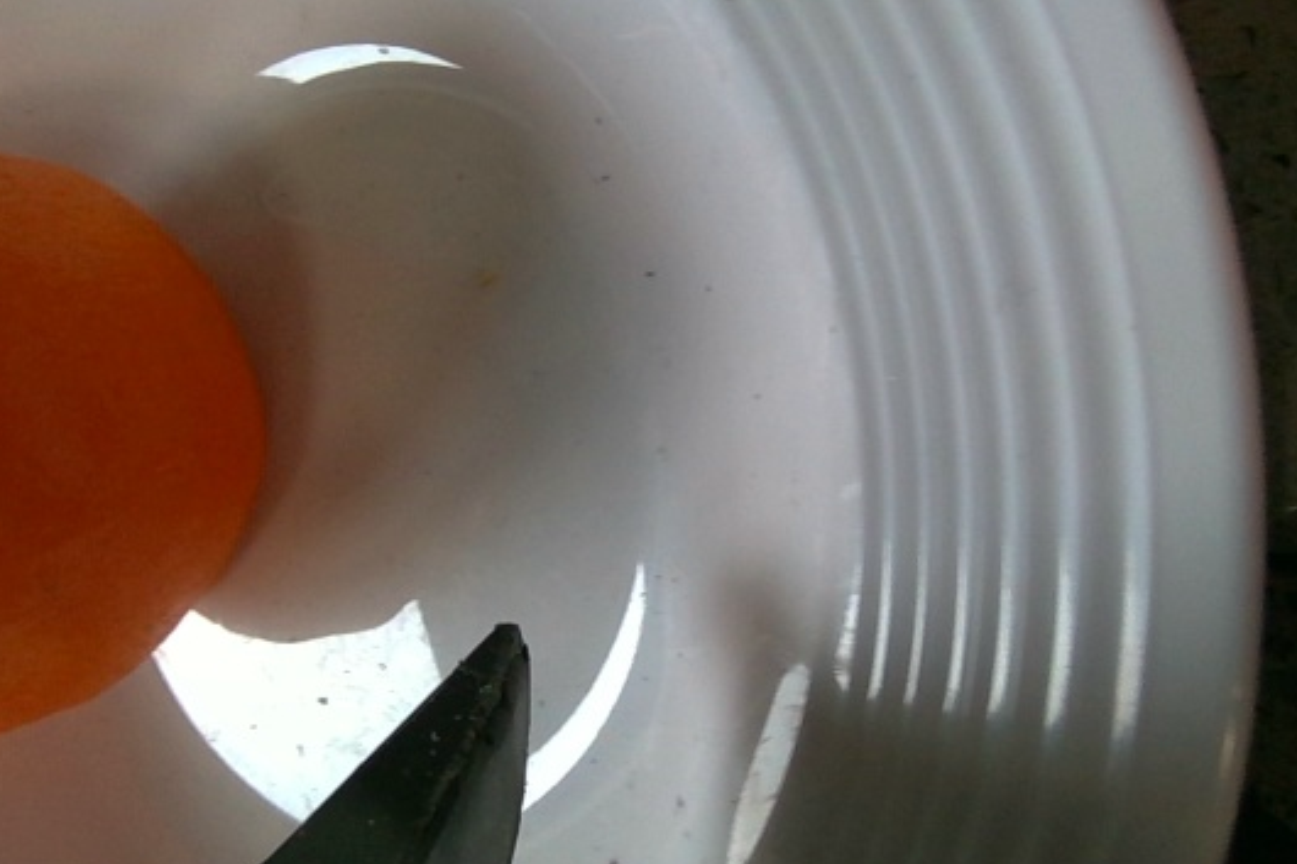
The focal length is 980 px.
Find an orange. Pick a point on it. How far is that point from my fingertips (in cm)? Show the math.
Where the fingertips would meet: at (764, 659), depth ≈ 10.0 cm
Orange: at (81, 390), depth ≈ 10.3 cm
Ahead = object depth - fingertip depth = 10.3 - 10.0 = 0.3 cm
Right of the fingertips ≈ -7.2 cm
Down from the fingertips ≈ -2.8 cm
Straight-line distance = √(ahead² + right² + down²) = √(0.3² + (-7.2)² + (-2.8)²) = 7.7 cm
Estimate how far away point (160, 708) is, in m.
0.14
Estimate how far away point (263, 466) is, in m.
0.14
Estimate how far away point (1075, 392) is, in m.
0.07
